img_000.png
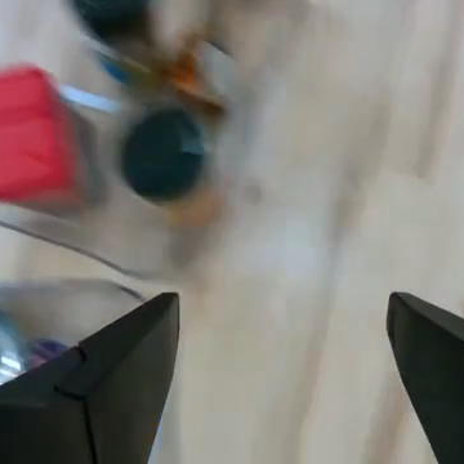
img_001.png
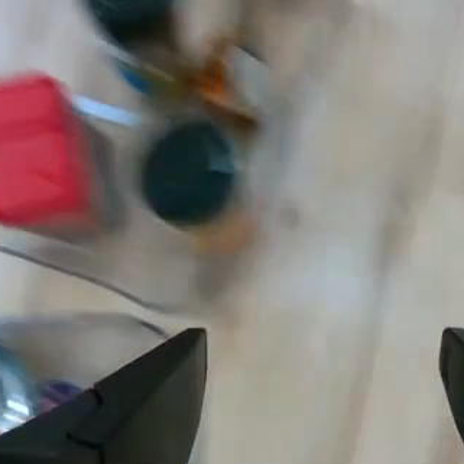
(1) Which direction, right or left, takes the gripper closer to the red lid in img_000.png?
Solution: left
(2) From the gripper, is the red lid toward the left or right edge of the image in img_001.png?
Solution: left
